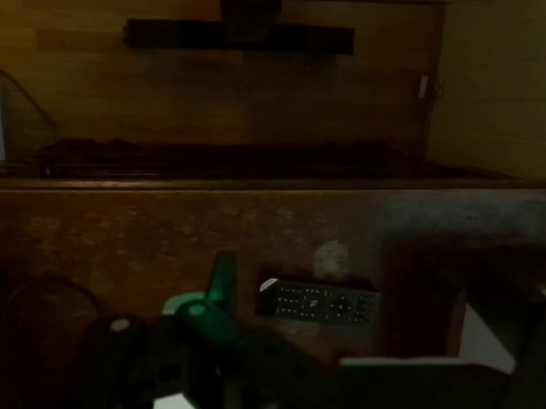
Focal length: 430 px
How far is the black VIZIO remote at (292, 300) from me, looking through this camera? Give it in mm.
558
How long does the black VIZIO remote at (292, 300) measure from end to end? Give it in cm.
15.7
